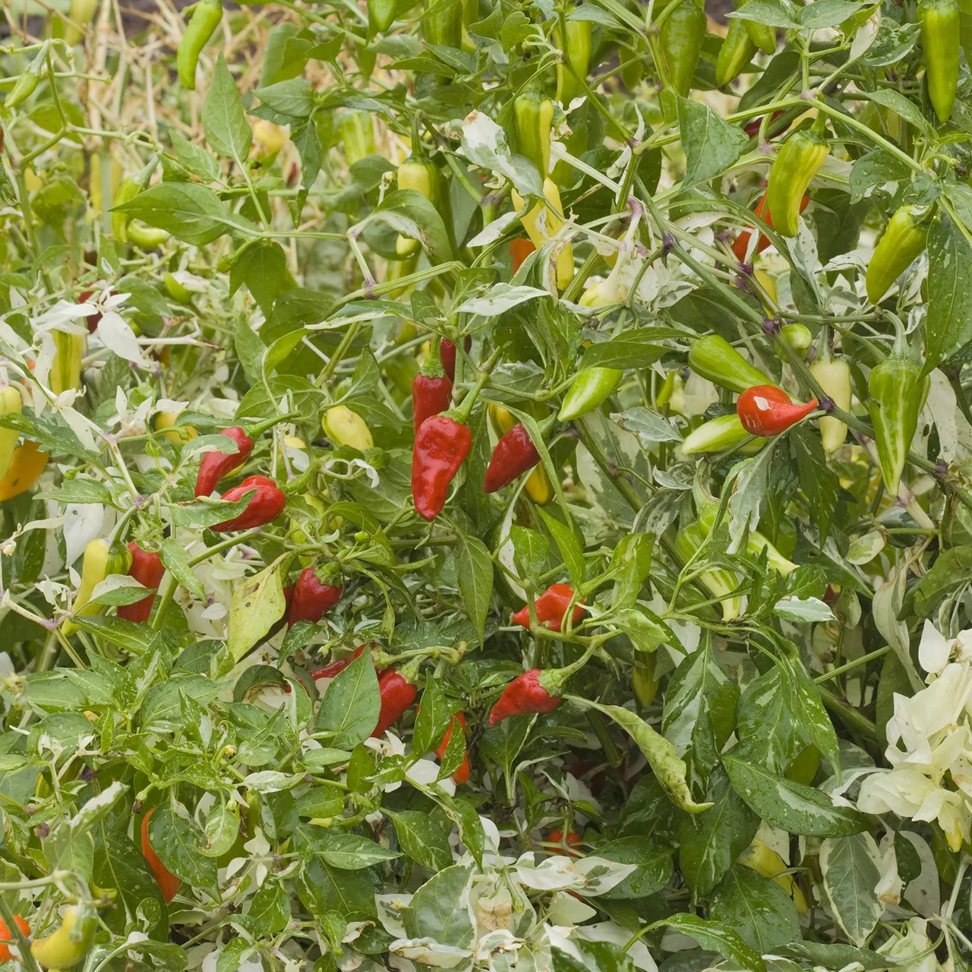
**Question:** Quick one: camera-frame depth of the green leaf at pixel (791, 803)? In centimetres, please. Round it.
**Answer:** roughly 66 cm

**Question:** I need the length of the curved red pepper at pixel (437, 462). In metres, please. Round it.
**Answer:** roughly 0.04 m

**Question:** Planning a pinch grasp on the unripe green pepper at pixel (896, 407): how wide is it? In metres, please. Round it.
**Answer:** roughly 0.02 m

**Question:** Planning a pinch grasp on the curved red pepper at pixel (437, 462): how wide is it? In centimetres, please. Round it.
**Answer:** roughly 2 cm

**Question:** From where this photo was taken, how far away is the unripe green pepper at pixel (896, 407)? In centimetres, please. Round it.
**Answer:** roughly 68 cm

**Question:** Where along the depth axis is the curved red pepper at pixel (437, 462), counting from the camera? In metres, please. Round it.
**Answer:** roughly 0.68 m

